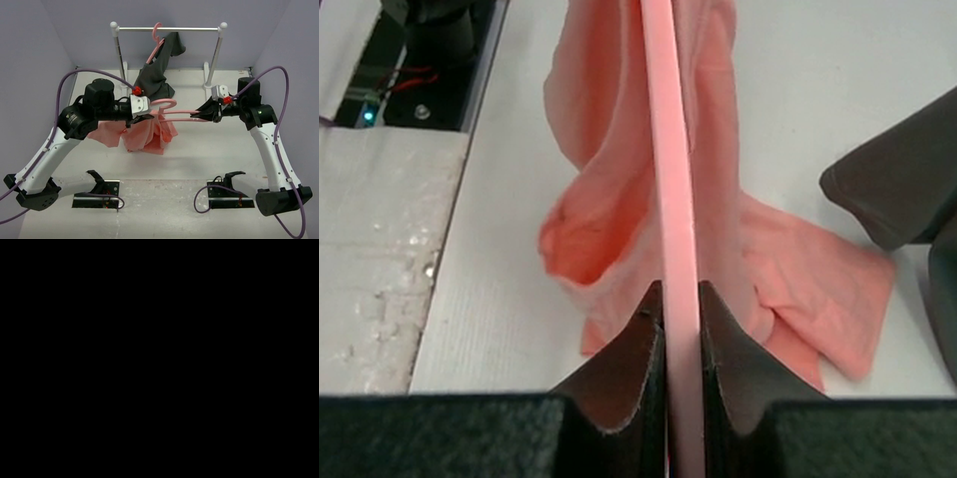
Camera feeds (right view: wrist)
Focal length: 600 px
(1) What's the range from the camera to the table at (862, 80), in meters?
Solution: 0.677 m
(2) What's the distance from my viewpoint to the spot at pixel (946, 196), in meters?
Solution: 0.440 m
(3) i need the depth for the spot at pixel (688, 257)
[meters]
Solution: 0.117 m
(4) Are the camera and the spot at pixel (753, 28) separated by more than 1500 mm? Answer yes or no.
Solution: no
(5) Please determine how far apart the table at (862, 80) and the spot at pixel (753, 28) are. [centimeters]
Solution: 14.6 cm
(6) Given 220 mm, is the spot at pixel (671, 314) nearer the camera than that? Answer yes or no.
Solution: yes
